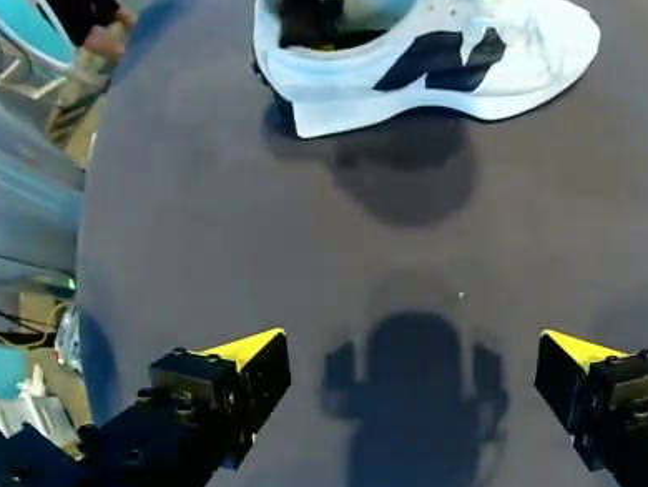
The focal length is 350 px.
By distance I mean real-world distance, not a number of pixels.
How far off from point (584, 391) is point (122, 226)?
14.97 inches

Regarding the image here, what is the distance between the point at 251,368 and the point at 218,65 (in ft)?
1.10

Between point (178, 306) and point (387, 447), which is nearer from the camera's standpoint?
point (387, 447)

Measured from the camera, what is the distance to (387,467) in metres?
0.23

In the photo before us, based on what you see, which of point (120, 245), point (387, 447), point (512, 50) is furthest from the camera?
point (120, 245)

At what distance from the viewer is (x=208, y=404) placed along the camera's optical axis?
0.240ft

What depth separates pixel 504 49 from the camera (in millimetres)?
194

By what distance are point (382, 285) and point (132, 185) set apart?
274mm

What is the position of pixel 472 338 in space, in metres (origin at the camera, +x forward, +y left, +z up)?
(0.226, -0.102, -0.070)

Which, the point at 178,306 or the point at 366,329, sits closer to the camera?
the point at 366,329

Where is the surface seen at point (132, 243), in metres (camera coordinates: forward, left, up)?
(0.314, 0.195, -0.005)

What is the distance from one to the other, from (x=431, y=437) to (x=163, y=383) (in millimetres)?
212

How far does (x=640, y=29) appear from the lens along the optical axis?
8.58 inches

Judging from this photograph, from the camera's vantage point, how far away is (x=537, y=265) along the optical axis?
0.727 ft

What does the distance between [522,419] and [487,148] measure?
0.706 feet

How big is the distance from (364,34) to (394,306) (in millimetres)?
208

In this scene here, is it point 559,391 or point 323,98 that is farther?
point 323,98

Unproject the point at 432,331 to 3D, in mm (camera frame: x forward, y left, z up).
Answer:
(234, -75, -64)

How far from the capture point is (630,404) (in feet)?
0.17

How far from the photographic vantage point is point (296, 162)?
11.15 inches

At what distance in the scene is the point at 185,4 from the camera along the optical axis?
377 millimetres

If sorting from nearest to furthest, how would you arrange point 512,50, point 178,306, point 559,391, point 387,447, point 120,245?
point 559,391
point 512,50
point 387,447
point 178,306
point 120,245

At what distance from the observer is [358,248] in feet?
0.85
